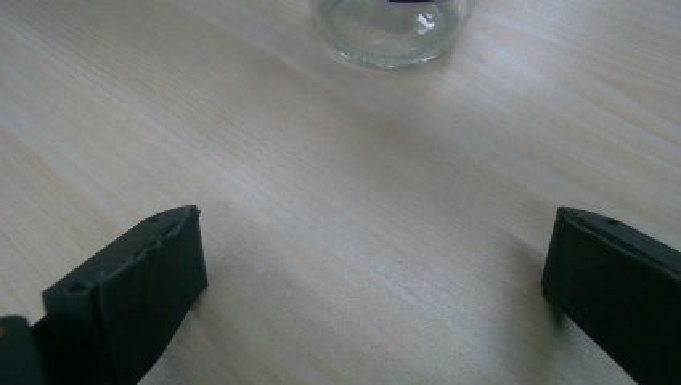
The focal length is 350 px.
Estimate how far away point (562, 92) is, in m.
0.13
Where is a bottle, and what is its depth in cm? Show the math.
Position in the image: (389, 34)
Edges: (322, 34), (458, 34)
Size in the image = 458 - 322 = 136 px
Physical size ≈ 5.6 cm
Distance from the camera = focal length × physical size / size in the image = 350 × 5.6 / 136 = 14.4 cm
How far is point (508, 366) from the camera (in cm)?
8.9
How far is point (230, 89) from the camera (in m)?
0.13
